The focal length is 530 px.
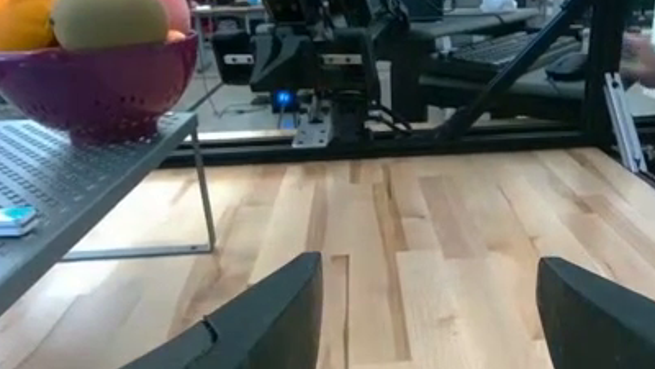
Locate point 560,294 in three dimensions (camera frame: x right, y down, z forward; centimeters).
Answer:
(4.2, 2.0, 9.1)

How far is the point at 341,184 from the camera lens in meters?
0.484

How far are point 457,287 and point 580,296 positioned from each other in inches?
10.18

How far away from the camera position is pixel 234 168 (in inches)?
21.57

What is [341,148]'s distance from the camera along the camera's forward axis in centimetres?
54.5

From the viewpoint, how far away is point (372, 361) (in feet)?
0.947

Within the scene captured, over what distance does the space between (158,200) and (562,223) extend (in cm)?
35.2

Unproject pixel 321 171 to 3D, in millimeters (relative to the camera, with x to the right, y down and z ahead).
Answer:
(-4, -13, 516)

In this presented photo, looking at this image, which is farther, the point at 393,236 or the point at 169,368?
the point at 393,236

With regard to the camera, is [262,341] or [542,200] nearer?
[262,341]

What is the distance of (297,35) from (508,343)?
14.28 inches

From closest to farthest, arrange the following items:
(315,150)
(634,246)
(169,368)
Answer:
(169,368)
(634,246)
(315,150)

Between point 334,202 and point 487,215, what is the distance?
0.127m

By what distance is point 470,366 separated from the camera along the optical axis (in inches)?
10.90

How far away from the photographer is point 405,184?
473 millimetres

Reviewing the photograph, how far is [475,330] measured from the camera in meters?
0.299

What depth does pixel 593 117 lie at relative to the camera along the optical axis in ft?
1.956

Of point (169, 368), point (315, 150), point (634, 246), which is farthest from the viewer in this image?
point (315, 150)

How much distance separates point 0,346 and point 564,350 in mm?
351

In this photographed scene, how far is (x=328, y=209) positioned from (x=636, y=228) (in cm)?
24.4

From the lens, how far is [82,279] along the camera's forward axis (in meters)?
0.397

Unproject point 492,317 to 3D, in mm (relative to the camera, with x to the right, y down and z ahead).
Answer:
(98, 79, 306)

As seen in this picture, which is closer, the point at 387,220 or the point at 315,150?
the point at 387,220
